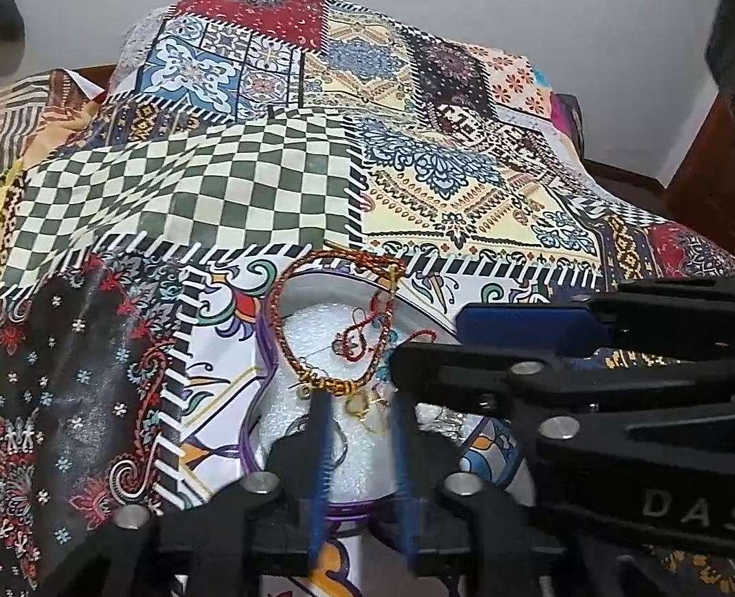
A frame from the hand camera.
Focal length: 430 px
From where this photo was taken, how far away is the surface at (185,436)?
Answer: 151 mm
How far away does the surface at (314,521) sit from the point where this was shot?
Answer: 74 mm
Looking at this photo, what's the depth of the surface at (227,266)?
Answer: 204 mm
depth from camera for the surface at (231,323)
Answer: 183 mm
Is the surface at (261,253) further back in the scene than the surface at (36,508)?
Answer: Yes
In this photo, does the surface at (180,184) lie less than 96 mm from the point the shot was taken from?
Answer: No
Roughly how far is the surface at (227,266) from the surface at (36,508) in the actual scene?
Answer: 152 mm
